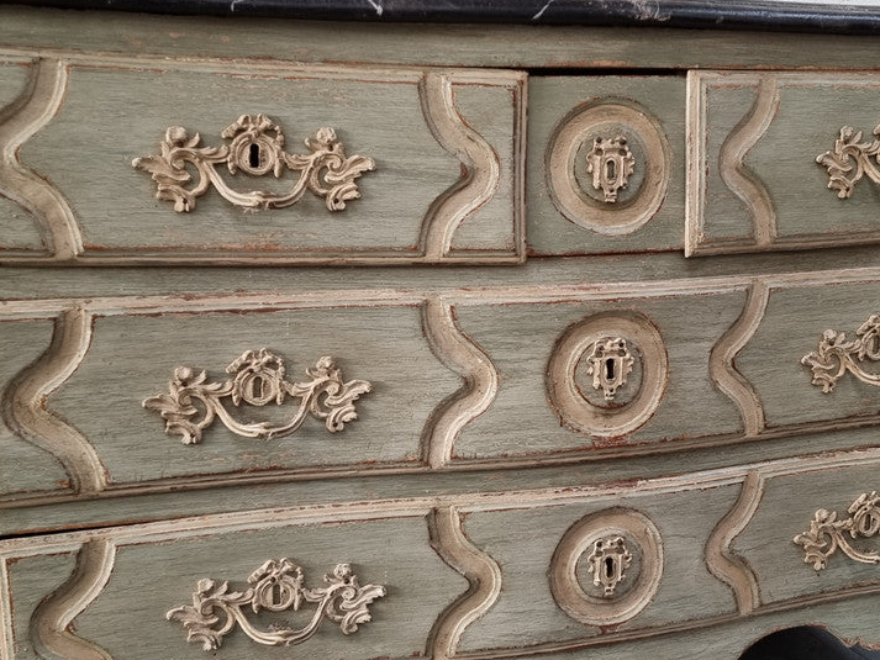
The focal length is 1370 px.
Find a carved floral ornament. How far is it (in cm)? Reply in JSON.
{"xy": [252, 159], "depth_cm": 124.6}
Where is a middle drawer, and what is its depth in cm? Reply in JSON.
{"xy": [480, 375], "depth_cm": 134.6}
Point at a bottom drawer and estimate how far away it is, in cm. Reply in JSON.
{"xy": [495, 568], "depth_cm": 139.5}
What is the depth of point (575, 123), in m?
1.328
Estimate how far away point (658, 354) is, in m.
1.401
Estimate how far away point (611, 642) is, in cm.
146.6
